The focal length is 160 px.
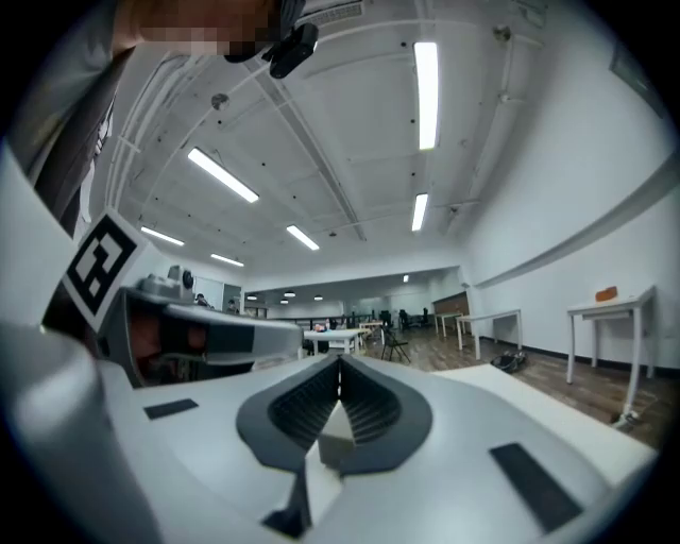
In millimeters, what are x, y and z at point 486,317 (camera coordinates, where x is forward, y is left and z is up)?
(2067, -2362, -673)

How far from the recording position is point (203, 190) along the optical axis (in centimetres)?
252.4

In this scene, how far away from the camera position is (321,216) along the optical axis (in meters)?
3.850

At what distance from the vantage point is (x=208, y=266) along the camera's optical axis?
14.257ft

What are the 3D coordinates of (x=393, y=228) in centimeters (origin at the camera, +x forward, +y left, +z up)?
(426.7, -144.6, 131.4)

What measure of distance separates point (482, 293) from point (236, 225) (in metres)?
6.546

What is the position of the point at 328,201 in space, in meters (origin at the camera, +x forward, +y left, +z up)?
(3.379, 0.288, 1.665)

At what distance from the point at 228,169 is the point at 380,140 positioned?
2.637m

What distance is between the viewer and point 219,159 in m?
1.991

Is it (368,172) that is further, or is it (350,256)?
(350,256)

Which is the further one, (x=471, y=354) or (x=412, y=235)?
(x=412, y=235)

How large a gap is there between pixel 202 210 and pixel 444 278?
296.07 inches

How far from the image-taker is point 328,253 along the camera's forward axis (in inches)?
197.28

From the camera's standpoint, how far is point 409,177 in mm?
2600

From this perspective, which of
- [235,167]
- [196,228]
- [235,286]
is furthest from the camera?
[235,286]

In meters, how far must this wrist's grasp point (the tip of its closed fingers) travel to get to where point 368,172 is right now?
3.122

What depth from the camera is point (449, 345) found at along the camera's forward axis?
3207mm

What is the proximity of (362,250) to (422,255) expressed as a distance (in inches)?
67.69

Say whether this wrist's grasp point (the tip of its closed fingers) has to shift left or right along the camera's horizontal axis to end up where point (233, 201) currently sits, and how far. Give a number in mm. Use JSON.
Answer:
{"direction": "left", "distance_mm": 2427}

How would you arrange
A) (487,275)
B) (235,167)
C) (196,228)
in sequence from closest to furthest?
(235,167)
(487,275)
(196,228)

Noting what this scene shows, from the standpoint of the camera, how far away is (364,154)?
2190mm

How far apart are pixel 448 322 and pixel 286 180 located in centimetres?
657.3

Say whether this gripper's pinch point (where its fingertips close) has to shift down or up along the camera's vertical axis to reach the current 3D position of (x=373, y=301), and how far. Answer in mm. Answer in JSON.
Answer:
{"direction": "down", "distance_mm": 859}

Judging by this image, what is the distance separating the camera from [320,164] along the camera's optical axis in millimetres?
2260

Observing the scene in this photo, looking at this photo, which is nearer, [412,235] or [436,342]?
[436,342]

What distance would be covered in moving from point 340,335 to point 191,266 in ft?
16.335

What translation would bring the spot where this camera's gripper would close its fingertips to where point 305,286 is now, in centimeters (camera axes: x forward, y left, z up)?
(522.2, 121.6, -29.6)
